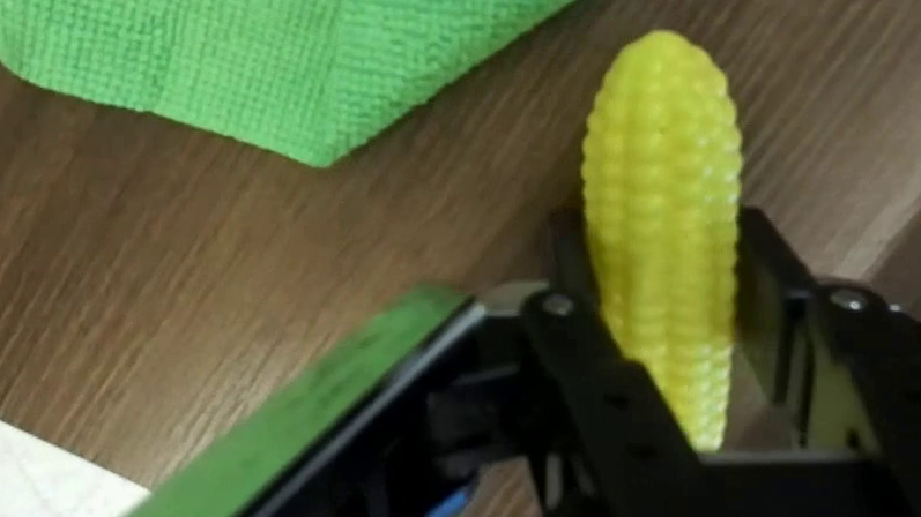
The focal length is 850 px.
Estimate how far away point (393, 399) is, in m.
0.103
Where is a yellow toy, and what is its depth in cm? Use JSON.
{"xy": [662, 145], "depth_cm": 14.7}
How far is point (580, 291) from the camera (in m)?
0.133
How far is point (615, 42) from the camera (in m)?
0.165
